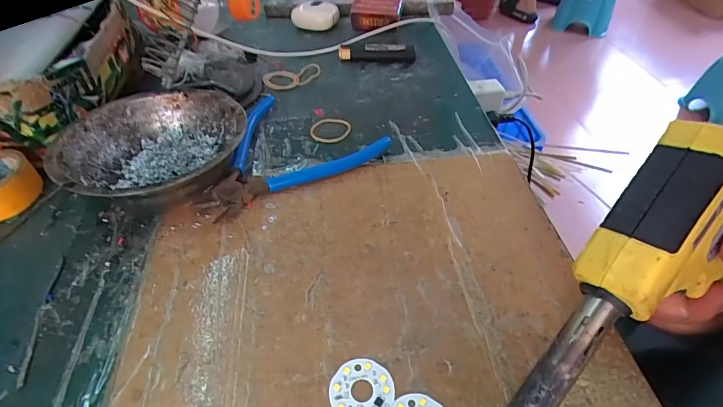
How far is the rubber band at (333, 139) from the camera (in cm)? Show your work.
Endpoints: (309, 130), (351, 130)
Actual size ≈ 3.6 cm
Size in pixels = 351 − 309 = 42 px
Focal length ≈ 410 px
Depth = focal length × actual size / size in pixels = 410 × 3.6 / 42 = 35.1 cm
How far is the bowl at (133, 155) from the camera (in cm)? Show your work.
Endpoints: (43, 157), (240, 142)
Actual size ≈ 14.4 cm
Size in pixels = √((240 − 43)² + (157 − 142)²) = 198 px
Depth = focal length × actual size / size in pixels = 410 × 14.4 / 198 = 29.8 cm
